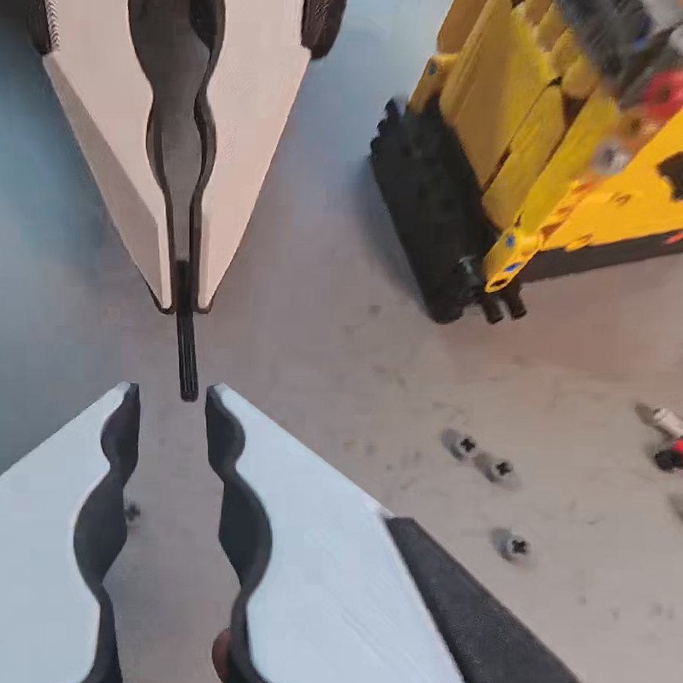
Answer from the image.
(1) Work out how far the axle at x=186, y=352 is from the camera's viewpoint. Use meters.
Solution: 0.169 meters.
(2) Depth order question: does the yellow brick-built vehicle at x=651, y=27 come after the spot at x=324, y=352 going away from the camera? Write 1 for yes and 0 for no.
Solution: 0
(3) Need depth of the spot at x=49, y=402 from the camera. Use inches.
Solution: 7.0 inches.
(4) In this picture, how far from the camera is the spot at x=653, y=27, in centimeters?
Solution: 15.7 centimeters.
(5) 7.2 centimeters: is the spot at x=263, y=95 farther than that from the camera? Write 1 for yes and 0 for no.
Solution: 1
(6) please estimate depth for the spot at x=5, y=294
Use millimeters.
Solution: 191 millimeters.
